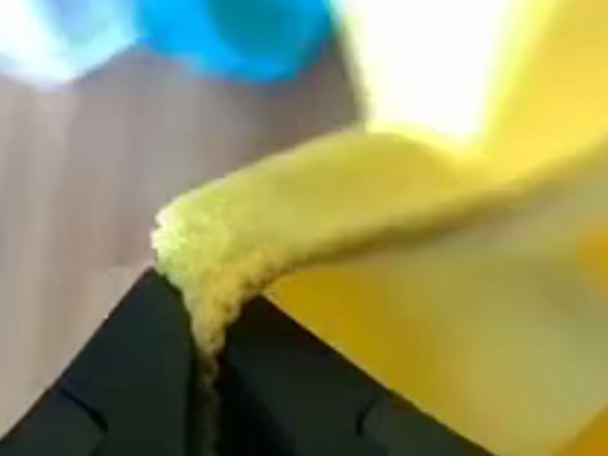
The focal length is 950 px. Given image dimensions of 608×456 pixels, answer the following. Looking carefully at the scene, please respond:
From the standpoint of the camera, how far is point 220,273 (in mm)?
97

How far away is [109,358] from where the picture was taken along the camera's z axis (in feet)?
0.26

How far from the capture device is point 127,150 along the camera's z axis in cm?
56.1

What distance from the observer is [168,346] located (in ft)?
0.27

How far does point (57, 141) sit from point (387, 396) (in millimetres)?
538

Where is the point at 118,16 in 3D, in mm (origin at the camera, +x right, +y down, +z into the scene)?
(-119, -136, 591)

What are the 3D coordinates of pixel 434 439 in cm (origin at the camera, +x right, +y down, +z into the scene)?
(0.9, 1.5, 7.1)

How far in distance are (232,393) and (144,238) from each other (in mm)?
447

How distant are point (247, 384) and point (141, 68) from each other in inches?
21.04

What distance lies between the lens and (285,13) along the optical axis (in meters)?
0.55

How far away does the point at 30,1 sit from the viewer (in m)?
0.53

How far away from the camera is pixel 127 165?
0.56m

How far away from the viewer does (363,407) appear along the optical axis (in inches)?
2.94

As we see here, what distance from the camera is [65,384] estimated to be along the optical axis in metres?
0.07

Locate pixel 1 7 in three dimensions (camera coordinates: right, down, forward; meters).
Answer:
(-0.181, -0.133, 0.542)
